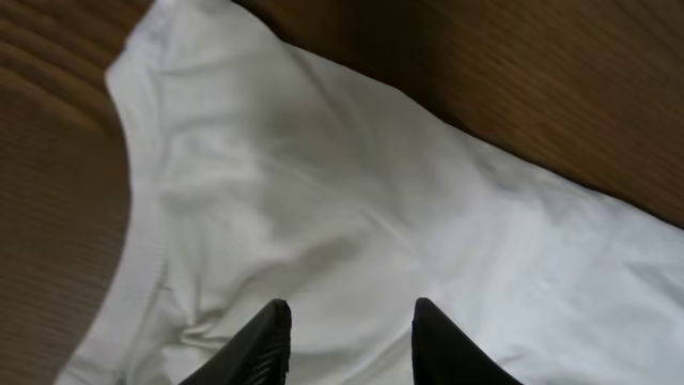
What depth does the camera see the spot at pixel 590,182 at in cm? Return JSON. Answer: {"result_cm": 22.8}
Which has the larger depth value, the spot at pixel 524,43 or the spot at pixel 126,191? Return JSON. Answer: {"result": "spot at pixel 524,43"}
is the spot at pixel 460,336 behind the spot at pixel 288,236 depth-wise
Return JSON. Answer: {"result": false}
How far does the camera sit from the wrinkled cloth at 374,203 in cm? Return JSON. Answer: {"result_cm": 19.8}
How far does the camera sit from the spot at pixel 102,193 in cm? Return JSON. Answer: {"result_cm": 16.9}
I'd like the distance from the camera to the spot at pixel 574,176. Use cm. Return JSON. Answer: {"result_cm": 22.5}
